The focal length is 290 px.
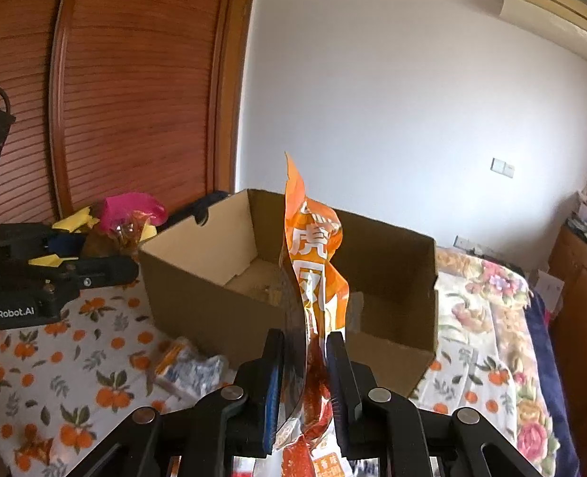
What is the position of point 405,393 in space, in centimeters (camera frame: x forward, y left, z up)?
(21.4, -9.7, -13.3)

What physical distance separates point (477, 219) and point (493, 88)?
90.5 centimetres

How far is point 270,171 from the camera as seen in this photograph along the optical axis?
2.26 meters

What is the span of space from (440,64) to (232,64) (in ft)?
4.68

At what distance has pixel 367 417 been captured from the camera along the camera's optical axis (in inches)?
2.73

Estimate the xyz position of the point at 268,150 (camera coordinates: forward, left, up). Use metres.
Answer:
(2.197, 0.199, 0.684)

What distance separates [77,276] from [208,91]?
115.4cm

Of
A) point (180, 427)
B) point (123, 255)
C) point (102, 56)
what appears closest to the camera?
point (180, 427)

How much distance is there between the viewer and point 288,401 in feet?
0.33

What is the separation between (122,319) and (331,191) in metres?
1.90

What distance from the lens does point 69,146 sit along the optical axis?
612 mm

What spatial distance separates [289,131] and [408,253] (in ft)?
6.12

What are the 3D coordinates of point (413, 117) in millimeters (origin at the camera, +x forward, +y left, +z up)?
(1657, -760, 794)

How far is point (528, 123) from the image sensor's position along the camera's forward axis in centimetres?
130.1

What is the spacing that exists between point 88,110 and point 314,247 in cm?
87.5

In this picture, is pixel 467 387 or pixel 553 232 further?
pixel 553 232

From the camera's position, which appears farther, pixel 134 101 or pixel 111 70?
pixel 134 101

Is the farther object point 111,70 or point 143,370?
point 111,70

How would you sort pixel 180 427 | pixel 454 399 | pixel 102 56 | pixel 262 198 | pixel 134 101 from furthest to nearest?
1. pixel 134 101
2. pixel 102 56
3. pixel 262 198
4. pixel 454 399
5. pixel 180 427

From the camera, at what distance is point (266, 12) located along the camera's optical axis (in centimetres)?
173.0

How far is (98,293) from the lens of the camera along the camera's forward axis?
377mm

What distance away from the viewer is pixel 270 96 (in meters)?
2.01

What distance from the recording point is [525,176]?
1.43 metres
